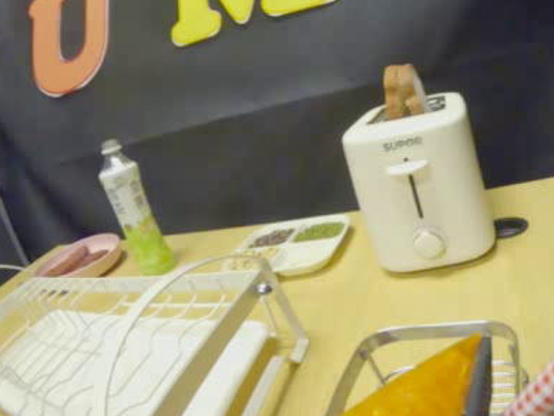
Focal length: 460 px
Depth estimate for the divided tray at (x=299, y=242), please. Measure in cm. Approximately 61.5 cm
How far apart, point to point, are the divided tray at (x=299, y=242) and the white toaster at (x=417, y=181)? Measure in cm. Approximately 25.1 cm
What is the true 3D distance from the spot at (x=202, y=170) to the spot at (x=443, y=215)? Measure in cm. Approximately 58.8 cm
